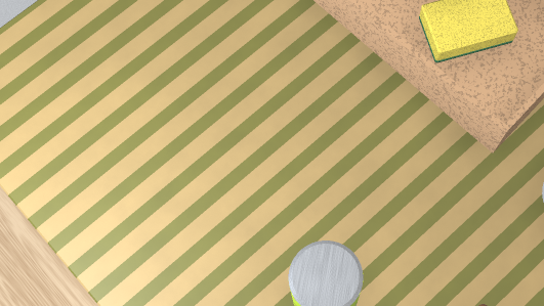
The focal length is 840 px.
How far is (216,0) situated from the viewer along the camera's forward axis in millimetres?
1044

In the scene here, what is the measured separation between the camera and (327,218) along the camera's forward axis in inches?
37.50

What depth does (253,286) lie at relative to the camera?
93.4 centimetres

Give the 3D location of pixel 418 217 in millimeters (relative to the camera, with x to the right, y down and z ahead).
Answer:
(167, 74, 947)

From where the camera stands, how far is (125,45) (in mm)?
1032

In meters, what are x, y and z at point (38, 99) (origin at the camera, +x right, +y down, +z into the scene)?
(-0.276, -0.063, 1.017)

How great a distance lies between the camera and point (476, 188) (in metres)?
0.953

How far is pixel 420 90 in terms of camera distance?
990 mm

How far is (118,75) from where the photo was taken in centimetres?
102.1

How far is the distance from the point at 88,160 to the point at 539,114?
1.748ft

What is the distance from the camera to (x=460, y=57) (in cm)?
100.0

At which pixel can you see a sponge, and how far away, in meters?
(467, 24), 0.978 meters
